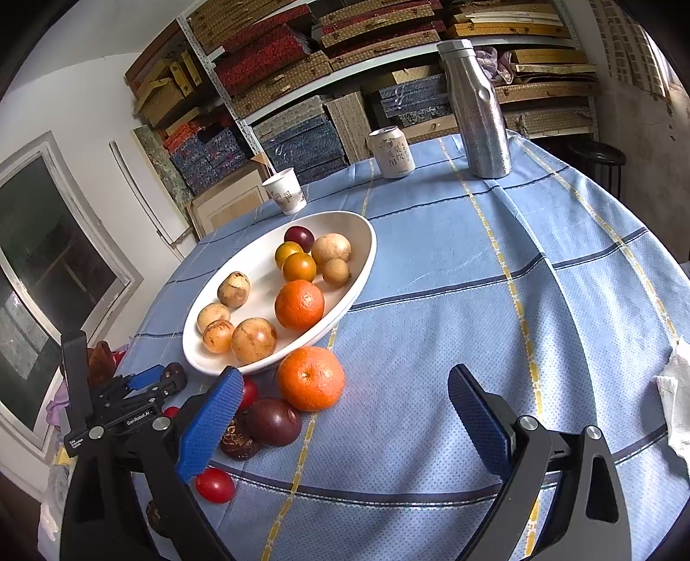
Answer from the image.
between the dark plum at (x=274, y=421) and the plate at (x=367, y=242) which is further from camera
plate
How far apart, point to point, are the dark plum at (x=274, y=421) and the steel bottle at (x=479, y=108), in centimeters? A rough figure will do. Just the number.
41
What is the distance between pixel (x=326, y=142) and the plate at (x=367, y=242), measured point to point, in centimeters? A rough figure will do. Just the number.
118
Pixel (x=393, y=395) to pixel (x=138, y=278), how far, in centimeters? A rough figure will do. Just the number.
157
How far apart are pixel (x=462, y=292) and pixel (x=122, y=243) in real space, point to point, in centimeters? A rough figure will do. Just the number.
159
